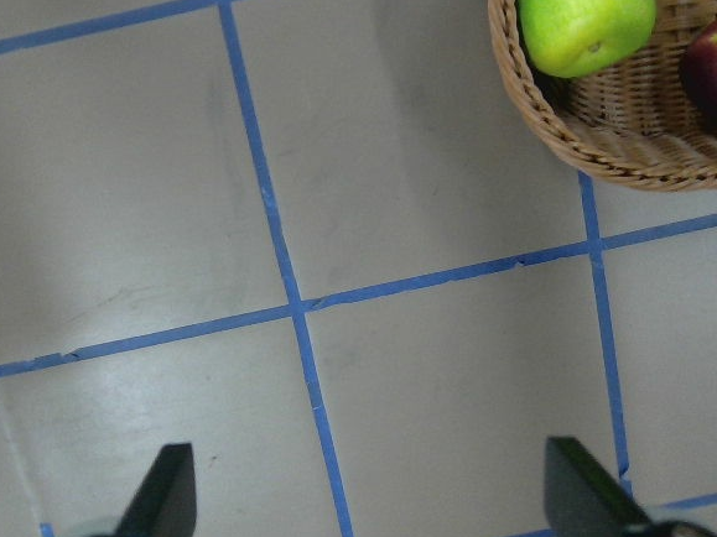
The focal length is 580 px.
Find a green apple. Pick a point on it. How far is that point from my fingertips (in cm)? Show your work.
Where the fingertips would meet: pixel (365, 452), depth ≈ 16.0 cm
Green apple: pixel (583, 8), depth ≈ 34.4 cm
Forward = object depth - fingertip depth = 34.4 - 16.0 = 18.4 cm
Right of the fingertips ≈ 14.4 cm
Down from the fingertips ≈ -20.0 cm
Straight-line distance = √(forward² + right² + down²) = √(18.4² + 14.4² + (-20.0)²) = 30.8 cm
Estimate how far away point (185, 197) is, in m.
0.429
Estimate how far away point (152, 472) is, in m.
0.128
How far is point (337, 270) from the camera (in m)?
0.440
